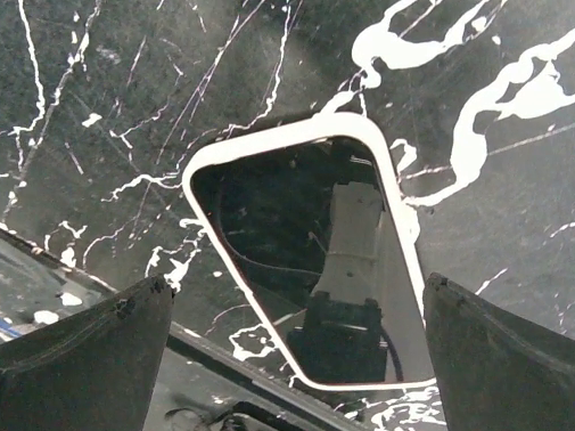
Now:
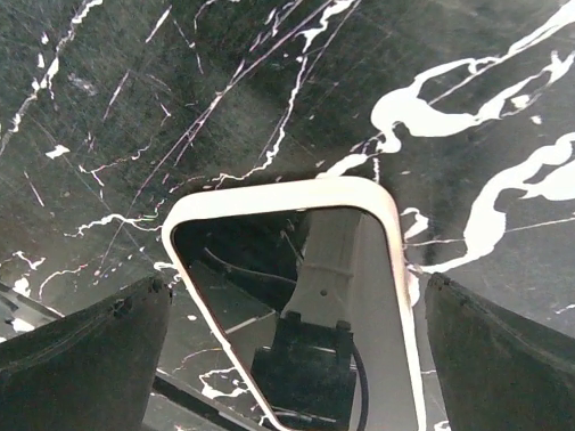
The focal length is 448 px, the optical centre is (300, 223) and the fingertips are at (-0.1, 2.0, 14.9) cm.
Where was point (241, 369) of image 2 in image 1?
[269, 325]
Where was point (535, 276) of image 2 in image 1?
[524, 198]
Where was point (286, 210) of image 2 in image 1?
[287, 147]
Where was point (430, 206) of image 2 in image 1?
[416, 136]
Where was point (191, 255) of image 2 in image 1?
[212, 206]
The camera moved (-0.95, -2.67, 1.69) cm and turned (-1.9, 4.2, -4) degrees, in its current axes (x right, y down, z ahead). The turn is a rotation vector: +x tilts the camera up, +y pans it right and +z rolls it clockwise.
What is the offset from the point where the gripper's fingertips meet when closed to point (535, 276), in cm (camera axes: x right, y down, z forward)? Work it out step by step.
Match in image 1: (524, 198)
Lens distortion: small
Without the rotation = (524, 198) rotated by (1.9, -4.2, 4) degrees = (486, 198)
Shift in y = 198 − 276 = -78 px
Pixels from centre = 198 − 223 = -25 px
Depth = (focal length × move down − pixels from centre × move ahead) ÷ shift = (448 × (-2.67) − (-25) × 1.69) ÷ (-78) = (-1196.16 − (-42.25)) ÷ (-78) = -1153.91 ÷ (-78) = 14.8 cm
Right of the camera = (x − centre x) × depth ÷ focal length = (535 − 300) × 14.8 ÷ 448 = 7.8 cm
Down from the camera = (y − centre y) × depth ÷ focal length = (276 − 223) × 14.8 ÷ 448 = 1.8 cm
Offset = (right, down, depth) − fingertips = (7.8, 1.8, 14.8) − (-0.1, 2.0, 14.9) = (7.9, -0.2, -0.1) cm
Would the fingertips close on that exact spot? no
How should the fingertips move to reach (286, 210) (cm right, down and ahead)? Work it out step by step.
Match in image 1: (287, 147)
Lens distortion: small
Without the rotation = (287, 147) rotated by (1.9, -4.2, 4) degrees = (260, 129)
Shift in y = 129 − 210 = -81 px
Pixels from centre = 129 − 223 = -94 px
Depth = (focal length × move down − pixels from centre × move ahead) ÷ shift = (448 × (-2.67) − (-94) × 1.69) ÷ (-81) = (-1196.16 − (-158.86)) ÷ (-81) = -1037.3 ÷ (-81) = 12.8 cm
Right of the camera = (x − centre x) × depth ÷ focal length = (286 − 300) × 12.8 ÷ 448 = -0.4 cm
Down from the camera = (y − centre y) × depth ÷ focal length = (210 − 223) × 12.8 ÷ 448 = -0.4 cm
Offset = (right, down, depth) − fingertips = (-0.4, -0.4, 12.8) − (-0.1, 2.0, 14.9) = (-0.3, -2.4, -2.1) cm
Would the fingertips close on that exact spot? no
